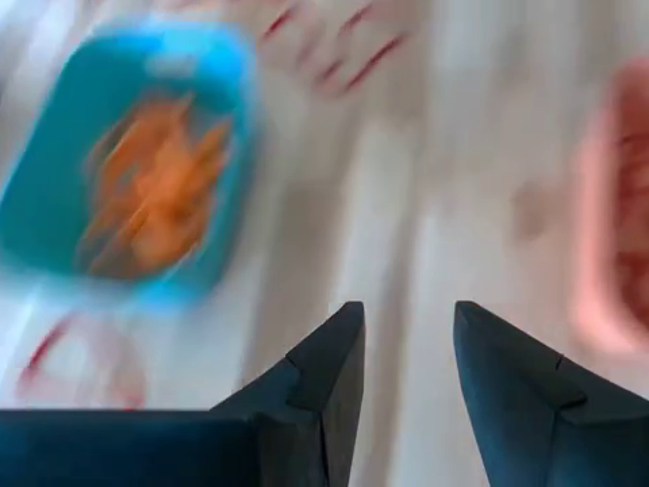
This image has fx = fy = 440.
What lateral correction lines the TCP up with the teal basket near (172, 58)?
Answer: Just about 13.2 centimeters left.
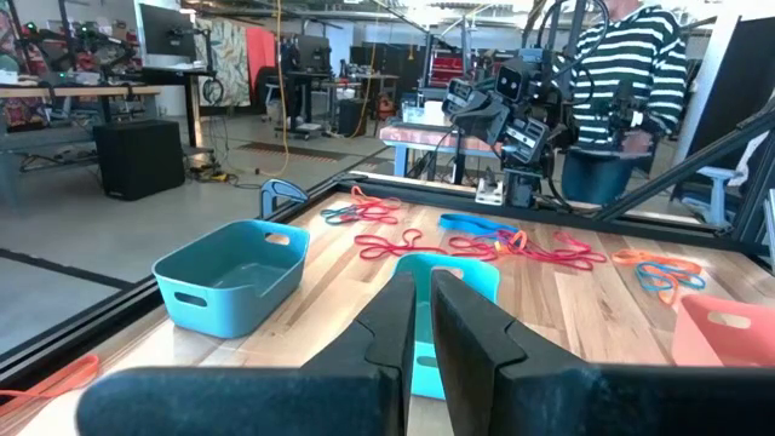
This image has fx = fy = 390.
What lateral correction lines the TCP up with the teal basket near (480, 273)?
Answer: Just about 8.1 centimeters right.
